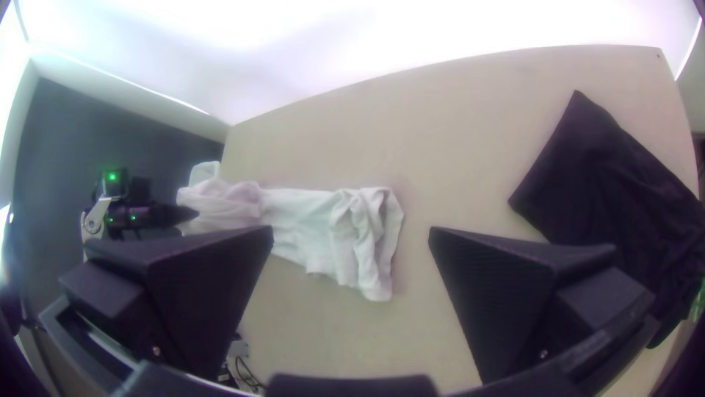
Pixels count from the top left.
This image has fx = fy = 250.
The point at column 155, row 229 is how far from the camera in cm? 33.8 cm
Report the depth value at the point at column 529, row 225. In cm, please. 25.5 cm
If I'm looking through this camera, how far away is the point at column 366, row 201 in cm? 37.5 cm
